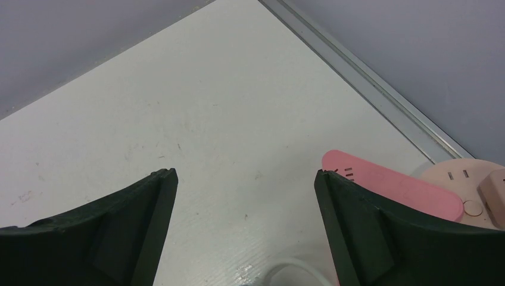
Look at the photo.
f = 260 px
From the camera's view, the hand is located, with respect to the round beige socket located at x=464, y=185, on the left.
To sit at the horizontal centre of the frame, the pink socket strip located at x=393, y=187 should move left.
